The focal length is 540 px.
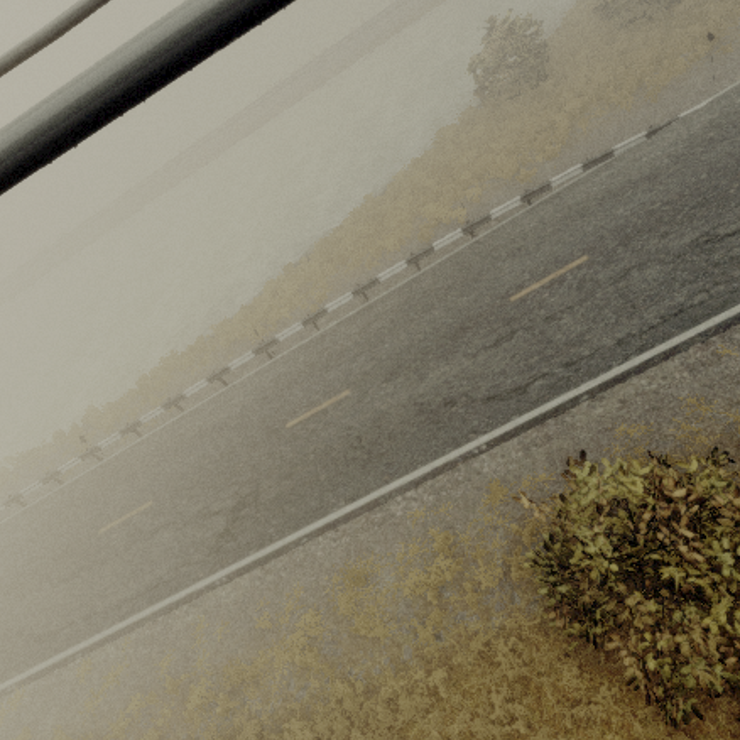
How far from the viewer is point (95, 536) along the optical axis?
17047 millimetres

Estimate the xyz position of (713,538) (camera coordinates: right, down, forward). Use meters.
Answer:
(4.10, 2.02, 7.07)

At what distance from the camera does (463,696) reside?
10.1 meters

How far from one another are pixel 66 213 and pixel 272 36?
34009mm

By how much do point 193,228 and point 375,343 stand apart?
75.9 feet

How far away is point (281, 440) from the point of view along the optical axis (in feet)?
52.3

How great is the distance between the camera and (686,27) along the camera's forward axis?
2085cm

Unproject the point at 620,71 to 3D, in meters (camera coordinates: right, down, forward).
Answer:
(8.67, -10.49, 19.79)

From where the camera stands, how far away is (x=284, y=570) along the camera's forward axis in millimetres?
13265

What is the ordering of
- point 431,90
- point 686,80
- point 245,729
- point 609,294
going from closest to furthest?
1. point 245,729
2. point 609,294
3. point 686,80
4. point 431,90

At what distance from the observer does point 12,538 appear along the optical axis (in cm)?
1935

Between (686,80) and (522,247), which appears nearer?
(522,247)

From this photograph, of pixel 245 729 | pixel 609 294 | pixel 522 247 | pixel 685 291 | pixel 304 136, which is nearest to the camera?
pixel 245 729

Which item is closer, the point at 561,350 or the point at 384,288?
the point at 561,350

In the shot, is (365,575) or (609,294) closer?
(365,575)

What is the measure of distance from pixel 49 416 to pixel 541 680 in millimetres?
26001

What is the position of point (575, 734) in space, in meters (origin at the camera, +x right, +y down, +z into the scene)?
(3.19, 5.77, 9.13)

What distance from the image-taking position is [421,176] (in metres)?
22.3

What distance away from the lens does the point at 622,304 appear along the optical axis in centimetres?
1359

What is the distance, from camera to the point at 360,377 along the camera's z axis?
52.9ft
